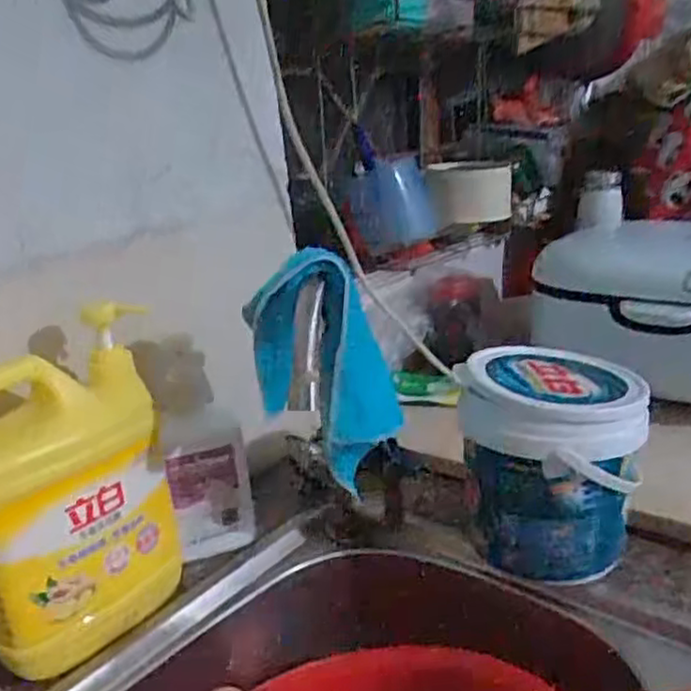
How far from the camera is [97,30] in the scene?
22.56 inches

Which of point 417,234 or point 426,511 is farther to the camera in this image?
point 417,234

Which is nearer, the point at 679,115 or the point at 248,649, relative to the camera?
the point at 248,649

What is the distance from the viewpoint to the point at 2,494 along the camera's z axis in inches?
17.92

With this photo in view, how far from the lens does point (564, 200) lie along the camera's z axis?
3.446ft

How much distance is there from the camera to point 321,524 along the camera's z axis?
648 mm

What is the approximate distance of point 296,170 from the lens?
73.2 cm

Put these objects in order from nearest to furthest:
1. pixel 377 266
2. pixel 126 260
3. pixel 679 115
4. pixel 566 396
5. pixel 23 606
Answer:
1. pixel 23 606
2. pixel 566 396
3. pixel 126 260
4. pixel 377 266
5. pixel 679 115

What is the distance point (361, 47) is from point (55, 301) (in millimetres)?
504

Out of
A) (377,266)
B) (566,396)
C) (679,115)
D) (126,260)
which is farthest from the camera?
(679,115)

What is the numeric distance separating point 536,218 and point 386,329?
0.331 meters

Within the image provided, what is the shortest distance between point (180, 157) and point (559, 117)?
2.288 feet

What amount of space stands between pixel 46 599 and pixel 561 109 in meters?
1.006

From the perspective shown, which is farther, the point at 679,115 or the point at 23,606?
the point at 679,115

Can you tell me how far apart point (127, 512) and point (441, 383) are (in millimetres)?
452

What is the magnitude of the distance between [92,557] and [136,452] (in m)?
0.078

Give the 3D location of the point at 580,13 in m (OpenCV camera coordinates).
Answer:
(0.345, -0.487, 1.053)

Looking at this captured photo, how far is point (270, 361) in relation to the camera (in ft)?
1.746

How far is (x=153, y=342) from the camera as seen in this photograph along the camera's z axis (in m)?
0.630

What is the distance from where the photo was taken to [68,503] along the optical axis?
48.4 cm

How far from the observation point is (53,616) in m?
0.490

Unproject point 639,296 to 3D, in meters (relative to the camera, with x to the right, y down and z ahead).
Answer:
(0.294, -0.049, 0.715)

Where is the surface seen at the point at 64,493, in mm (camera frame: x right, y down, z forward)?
(-189, 99, 481)
